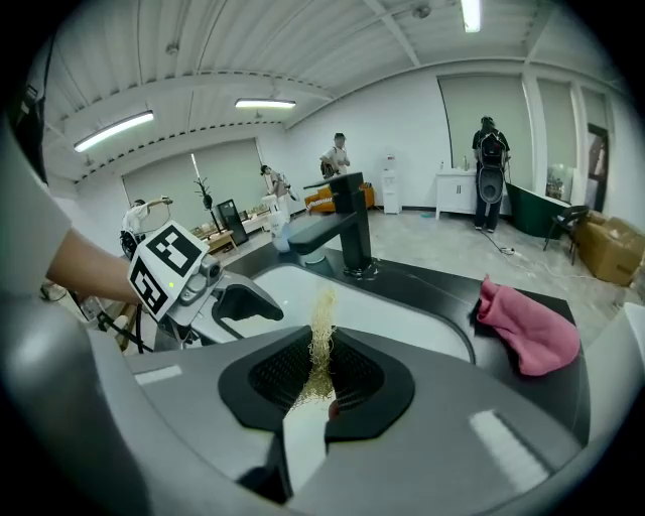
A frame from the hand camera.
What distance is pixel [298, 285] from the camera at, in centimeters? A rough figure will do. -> About 35 centimeters
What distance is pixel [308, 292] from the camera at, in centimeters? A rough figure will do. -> About 33 centimeters
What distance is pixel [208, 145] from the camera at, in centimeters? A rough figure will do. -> About 272 centimeters
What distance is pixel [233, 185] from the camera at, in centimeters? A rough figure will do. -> About 342 centimeters
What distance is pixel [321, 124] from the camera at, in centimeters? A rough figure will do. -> About 320 centimeters
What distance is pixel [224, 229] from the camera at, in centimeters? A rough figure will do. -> About 315 centimeters
